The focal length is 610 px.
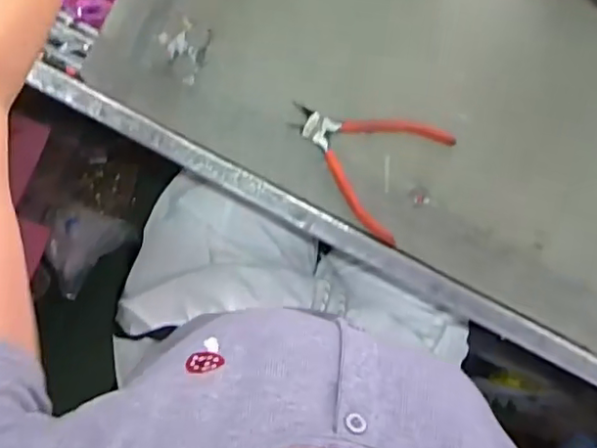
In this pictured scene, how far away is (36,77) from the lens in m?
0.555

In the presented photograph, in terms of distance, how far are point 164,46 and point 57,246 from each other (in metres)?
0.844

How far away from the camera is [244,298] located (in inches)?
22.90

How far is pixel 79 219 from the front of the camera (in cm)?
128.4

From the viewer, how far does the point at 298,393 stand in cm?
31.3

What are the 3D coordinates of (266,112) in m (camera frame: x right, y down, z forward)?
(-0.029, -0.102, 0.559)

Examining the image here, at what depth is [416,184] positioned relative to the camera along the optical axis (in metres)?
0.567

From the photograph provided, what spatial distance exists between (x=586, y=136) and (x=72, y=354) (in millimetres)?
1116

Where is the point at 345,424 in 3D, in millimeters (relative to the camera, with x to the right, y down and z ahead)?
(24, 101, 307)

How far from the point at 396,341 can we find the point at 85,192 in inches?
34.58

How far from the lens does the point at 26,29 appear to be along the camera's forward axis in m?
0.346

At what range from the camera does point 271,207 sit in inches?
22.16

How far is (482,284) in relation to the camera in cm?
57.3

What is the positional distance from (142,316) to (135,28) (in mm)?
276

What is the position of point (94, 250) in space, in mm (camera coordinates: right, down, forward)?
(-437, 58, 1307)

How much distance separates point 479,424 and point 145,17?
444mm

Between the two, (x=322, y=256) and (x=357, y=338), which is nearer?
(x=357, y=338)

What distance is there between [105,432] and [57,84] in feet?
1.269

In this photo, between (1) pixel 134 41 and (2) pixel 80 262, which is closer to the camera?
(1) pixel 134 41

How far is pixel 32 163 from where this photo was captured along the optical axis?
0.957m

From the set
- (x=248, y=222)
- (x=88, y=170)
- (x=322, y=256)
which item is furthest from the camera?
(x=88, y=170)

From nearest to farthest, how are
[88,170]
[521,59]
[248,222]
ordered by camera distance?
[521,59] → [248,222] → [88,170]
